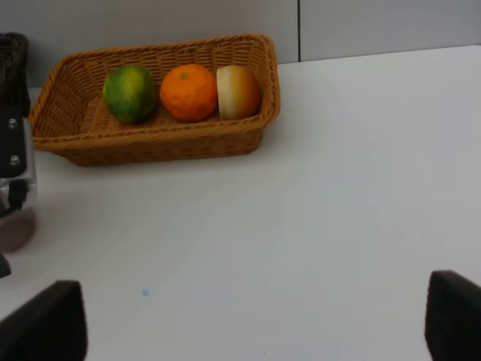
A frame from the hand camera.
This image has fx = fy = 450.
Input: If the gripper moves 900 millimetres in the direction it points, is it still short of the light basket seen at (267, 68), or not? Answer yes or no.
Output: No.
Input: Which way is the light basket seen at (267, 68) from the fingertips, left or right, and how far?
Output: Right by 28 millimetres.
